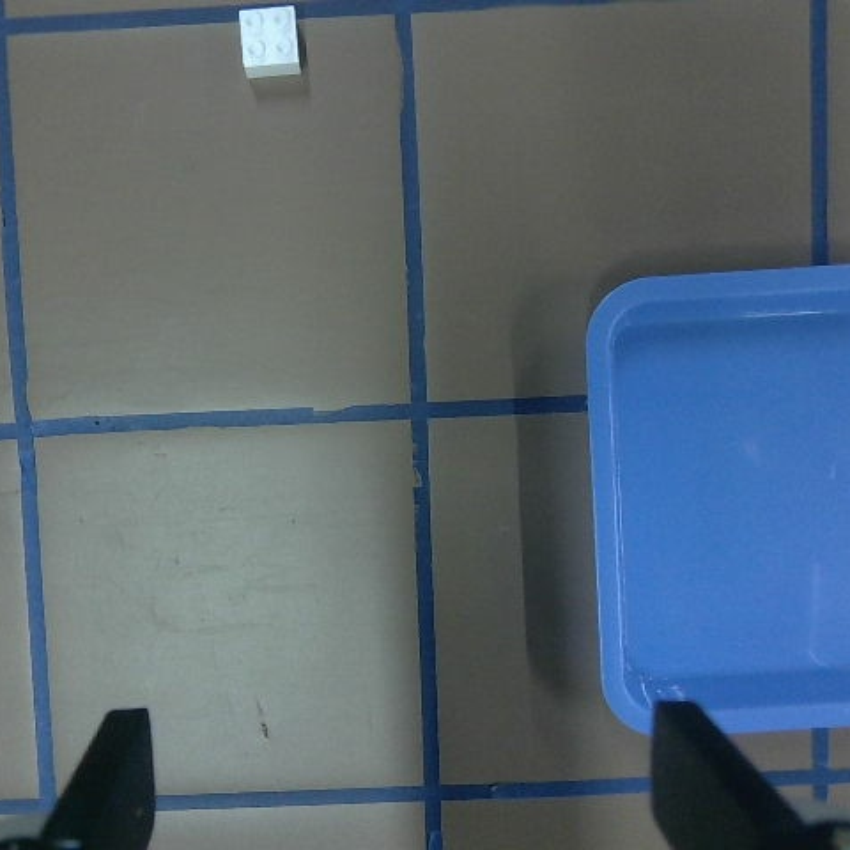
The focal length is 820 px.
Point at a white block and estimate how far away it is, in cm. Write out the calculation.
Position in the image: (270, 48)
Endpoints: (241, 44), (296, 40)
Size in the image = sqrt((296 - 241)^2 + (44 - 40)^2) = 55 px
True size ≈ 3.2 cm
Distance from the camera = focal length * true size / size in the image = 820 * 3.2 / 55 = 47.7 cm
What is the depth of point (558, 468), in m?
0.502
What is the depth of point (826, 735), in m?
0.503
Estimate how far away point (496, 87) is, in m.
0.490
